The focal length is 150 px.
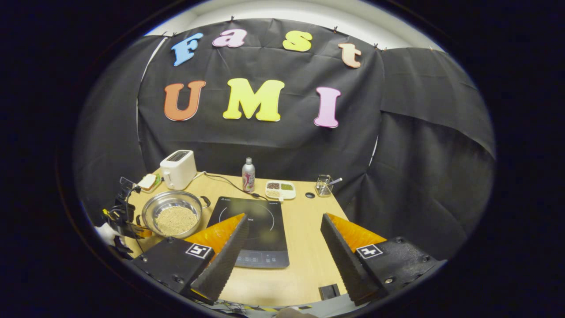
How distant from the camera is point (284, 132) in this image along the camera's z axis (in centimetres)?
87.5

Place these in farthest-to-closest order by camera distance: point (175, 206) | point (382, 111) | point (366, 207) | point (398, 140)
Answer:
point (366, 207) → point (382, 111) → point (398, 140) → point (175, 206)

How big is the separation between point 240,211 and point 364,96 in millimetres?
1082

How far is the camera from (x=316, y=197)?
72.0 cm

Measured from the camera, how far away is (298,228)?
0.511 metres

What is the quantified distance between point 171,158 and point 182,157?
6.9 centimetres

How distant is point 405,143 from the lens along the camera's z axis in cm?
62.8

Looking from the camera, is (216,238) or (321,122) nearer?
(216,238)

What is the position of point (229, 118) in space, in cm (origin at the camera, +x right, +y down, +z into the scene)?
(-34.4, -31.6, 81.7)

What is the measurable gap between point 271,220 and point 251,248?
6.14 inches

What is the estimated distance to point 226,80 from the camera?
2.339ft

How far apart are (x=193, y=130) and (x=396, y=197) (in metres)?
1.403

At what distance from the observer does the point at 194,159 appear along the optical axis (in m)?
0.881

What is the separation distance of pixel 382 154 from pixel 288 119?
696 millimetres

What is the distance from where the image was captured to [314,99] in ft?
2.660

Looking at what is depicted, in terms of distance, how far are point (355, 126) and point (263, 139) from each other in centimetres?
62.0

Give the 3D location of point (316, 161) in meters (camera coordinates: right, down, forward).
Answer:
(0.221, -0.004, 0.952)

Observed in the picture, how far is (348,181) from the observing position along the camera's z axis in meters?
1.017

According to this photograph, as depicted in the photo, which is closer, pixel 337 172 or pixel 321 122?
pixel 321 122

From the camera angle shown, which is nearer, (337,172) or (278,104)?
(278,104)

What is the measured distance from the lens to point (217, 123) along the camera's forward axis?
2.665 feet

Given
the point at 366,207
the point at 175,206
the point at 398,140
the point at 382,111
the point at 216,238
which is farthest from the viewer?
the point at 366,207

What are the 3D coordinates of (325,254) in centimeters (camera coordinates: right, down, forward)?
(14.3, 36.4, 38.5)
